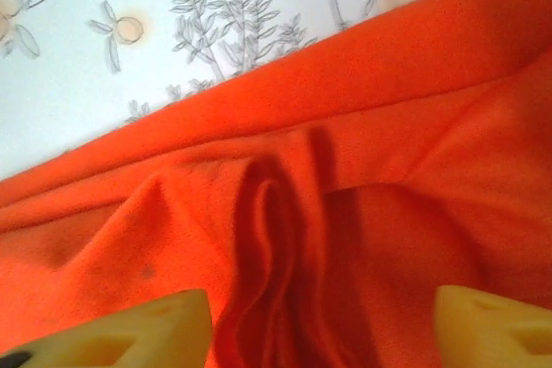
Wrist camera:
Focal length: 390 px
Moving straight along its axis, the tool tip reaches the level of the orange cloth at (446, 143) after 4 cm.
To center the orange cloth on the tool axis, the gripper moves 4 cm right and 3 cm up.
